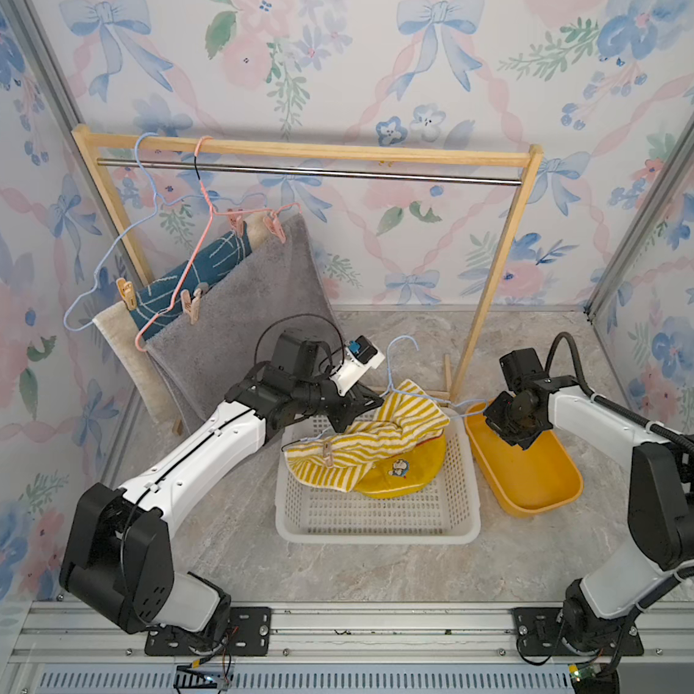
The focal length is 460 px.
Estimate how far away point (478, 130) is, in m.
0.913
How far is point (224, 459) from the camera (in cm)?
52.1
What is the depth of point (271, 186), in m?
1.002
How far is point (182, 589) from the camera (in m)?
0.555
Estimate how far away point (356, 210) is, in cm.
104.9
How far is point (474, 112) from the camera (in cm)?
88.8
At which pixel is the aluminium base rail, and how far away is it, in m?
(373, 650), 0.748 m
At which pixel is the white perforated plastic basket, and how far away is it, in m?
(447, 509), 0.875 m
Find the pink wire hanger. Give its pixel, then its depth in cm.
(173, 306), 65.5 cm
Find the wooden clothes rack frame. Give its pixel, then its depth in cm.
(86, 139), 60.3 cm
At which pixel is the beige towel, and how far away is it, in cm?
(119, 326), 71.3 cm
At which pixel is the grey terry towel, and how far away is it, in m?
(278, 288), 0.850 m
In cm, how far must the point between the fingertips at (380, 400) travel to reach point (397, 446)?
9.1
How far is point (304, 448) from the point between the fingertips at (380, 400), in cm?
15.8
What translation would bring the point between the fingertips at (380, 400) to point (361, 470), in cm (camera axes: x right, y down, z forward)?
-3.2, 14.0, 7.1
